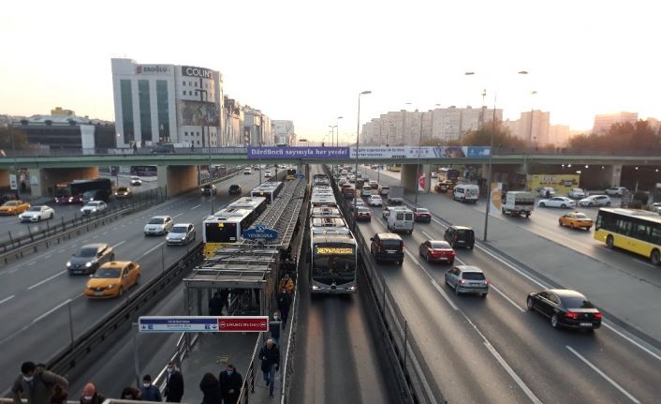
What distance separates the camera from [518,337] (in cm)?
1478

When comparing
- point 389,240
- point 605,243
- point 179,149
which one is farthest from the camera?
point 179,149

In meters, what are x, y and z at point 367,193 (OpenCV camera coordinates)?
(5.39, -1.23, 58.50)

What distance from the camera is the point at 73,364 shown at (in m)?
12.2

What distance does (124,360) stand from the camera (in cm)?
1330

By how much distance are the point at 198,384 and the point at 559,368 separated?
35.8 feet

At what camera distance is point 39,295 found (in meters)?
19.2

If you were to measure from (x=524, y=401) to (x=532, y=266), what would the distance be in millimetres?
15131

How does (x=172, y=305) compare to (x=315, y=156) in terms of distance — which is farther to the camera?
(x=315, y=156)

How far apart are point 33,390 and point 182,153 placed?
176 ft

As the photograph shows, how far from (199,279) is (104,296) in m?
8.46

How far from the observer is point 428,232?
3506 centimetres

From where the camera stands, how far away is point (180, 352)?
38.5 ft

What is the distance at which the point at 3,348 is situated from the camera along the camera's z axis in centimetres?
1378

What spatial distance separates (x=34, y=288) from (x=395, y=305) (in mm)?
18551

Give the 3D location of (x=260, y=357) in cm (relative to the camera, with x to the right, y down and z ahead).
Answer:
(-178, 396, 1023)

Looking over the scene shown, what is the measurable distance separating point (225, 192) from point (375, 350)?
57212 millimetres

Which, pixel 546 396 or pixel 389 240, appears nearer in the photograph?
pixel 546 396

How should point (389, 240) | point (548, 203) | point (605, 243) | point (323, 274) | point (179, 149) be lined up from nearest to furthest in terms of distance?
point (323, 274) < point (389, 240) < point (605, 243) < point (548, 203) < point (179, 149)

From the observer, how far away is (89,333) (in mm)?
13227

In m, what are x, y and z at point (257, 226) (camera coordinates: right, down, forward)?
(-3.27, 1.10, 18.09)

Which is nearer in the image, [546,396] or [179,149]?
[546,396]

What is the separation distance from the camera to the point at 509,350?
45.2 feet
